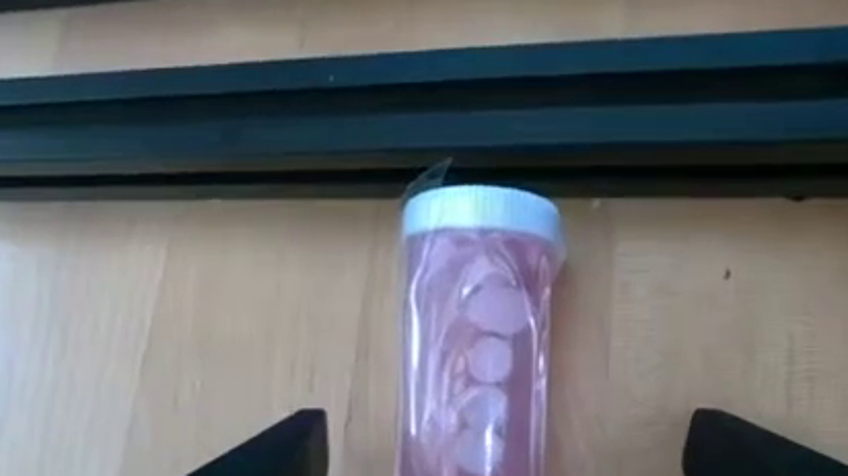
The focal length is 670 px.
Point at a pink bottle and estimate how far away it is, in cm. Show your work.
Position in the image: (484, 240)
Edges: (402, 395), (546, 401)
Size in the image = √((546 - 402)² + (401 - 395)²) = 144 px
Real size ≈ 2.4 cm
Depth = focal length × real size / size in the image = 670 × 2.4 / 144 = 11.2 cm
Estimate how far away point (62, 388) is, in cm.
14.5
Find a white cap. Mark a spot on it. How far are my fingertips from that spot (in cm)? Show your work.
Where the fingertips would meet: pixel (524, 432), depth ≈ 10.9 cm
White cap: pixel (462, 207), depth ≈ 10.5 cm
Ahead = object depth - fingertip depth = 10.5 - 10.9 = -0.4 cm
Right of the fingertips ≈ -1.0 cm
Down from the fingertips ≈ -3.6 cm
Distance = √(ahead² + right² + down²) = √((-0.4)² + (-1.0)² + (-3.6)²) = 3.8 cm
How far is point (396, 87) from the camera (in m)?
0.122
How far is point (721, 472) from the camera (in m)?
0.099
